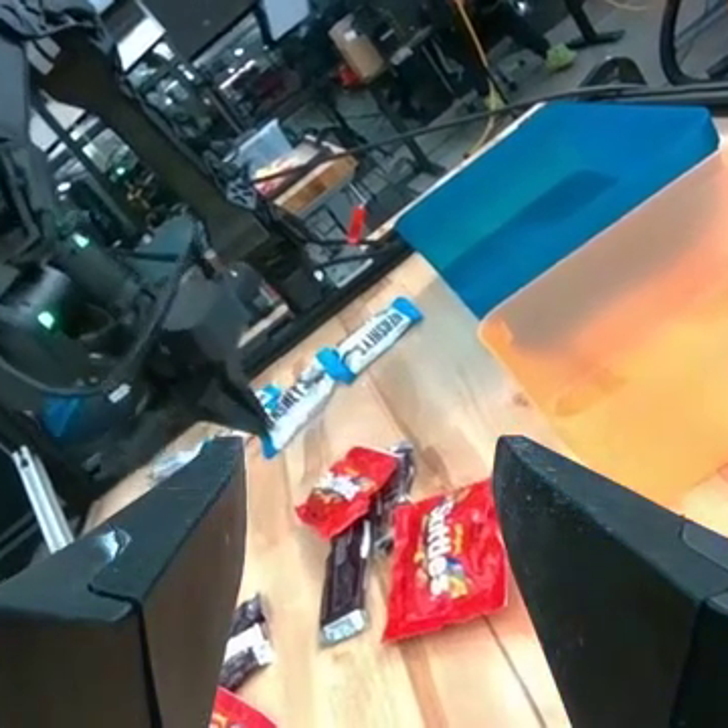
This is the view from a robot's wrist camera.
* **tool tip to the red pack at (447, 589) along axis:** 0.156 metres
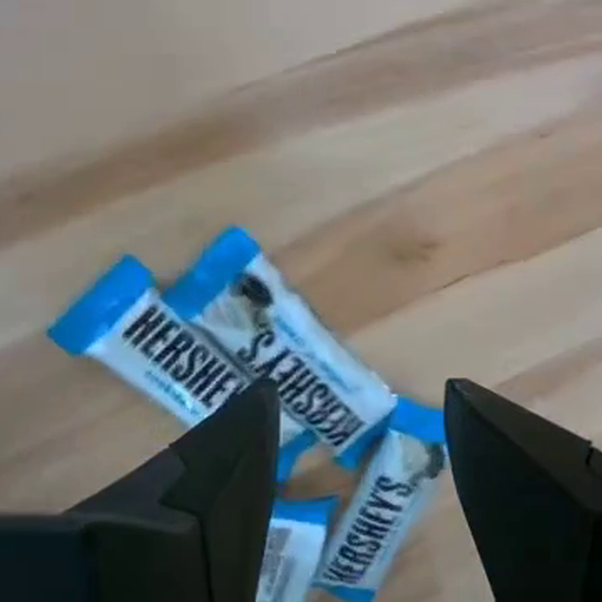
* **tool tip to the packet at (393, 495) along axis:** 0.068 metres
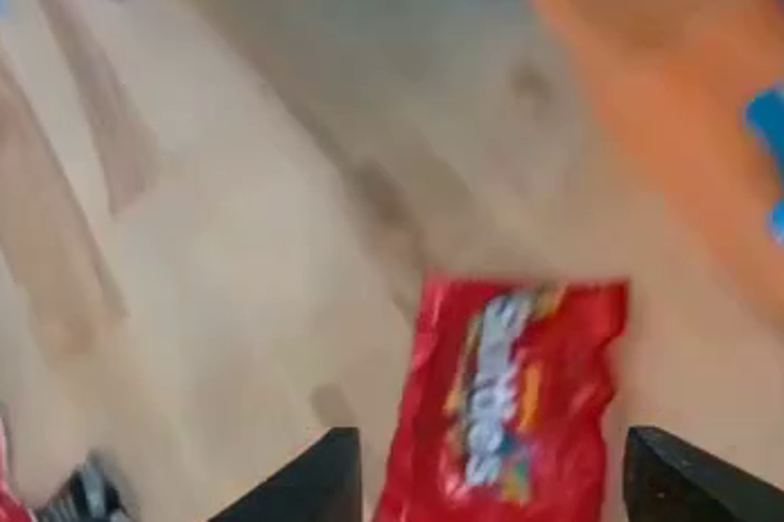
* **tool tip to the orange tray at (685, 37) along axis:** 0.163 metres
